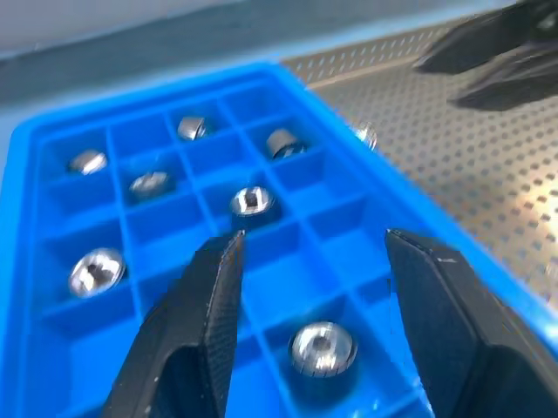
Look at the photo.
Prompt: Which one is more in the foreground, pixel (204, 171) or pixel (10, 402)? Use a full sentence.
Response: Comparing pixel (204, 171) with pixel (10, 402), the nearer to the camera is pixel (10, 402).

Prompt: Tell me which of pixel (370, 323) and pixel (287, 207) sits nearer to the lens. Use a full sentence.
Response: Of pixel (370, 323) and pixel (287, 207), nearest the camera position is pixel (370, 323).

Prompt: please estimate depth for pixel (214, 405)
Use a full sentence.
Response: The distance between the camera and pixel (214, 405) comes out to 6.6 cm.

Prompt: Does pixel (351, 111) lie beyond 20 cm of the camera?
Response: yes

Prompt: How far off is pixel (14, 380) from whoever took this picture? Use a full sentence.
Response: Seen from the camera, pixel (14, 380) lies at a depth of 14.1 cm.

Prompt: Pixel (287, 207) and pixel (10, 402): distance? Tell me briefly.
Response: The distance from pixel (287, 207) to pixel (10, 402) is 16.7 cm.

